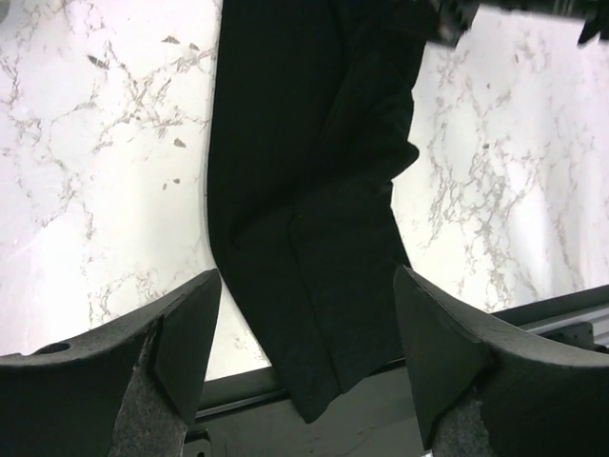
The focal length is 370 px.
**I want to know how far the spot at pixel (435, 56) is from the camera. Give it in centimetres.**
approx. 46.7 cm

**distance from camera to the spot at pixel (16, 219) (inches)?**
approx. 11.0 in

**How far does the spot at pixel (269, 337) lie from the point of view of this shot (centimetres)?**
approx. 36.5 cm

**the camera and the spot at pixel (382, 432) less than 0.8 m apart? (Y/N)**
Y

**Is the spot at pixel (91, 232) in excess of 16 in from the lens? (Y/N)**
N

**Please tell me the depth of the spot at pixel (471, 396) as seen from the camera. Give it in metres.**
approx. 0.079 m

